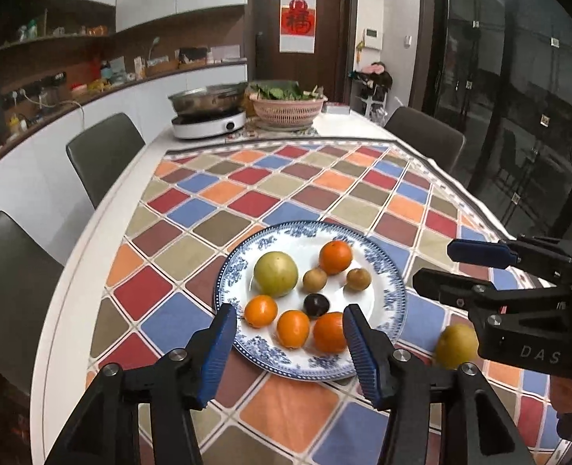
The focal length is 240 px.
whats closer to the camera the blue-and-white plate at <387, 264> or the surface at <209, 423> The surface at <209, 423>.
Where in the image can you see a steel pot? <208, 100>
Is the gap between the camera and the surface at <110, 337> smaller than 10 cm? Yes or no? No.
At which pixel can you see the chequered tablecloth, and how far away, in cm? <284, 413>, 16.9 cm
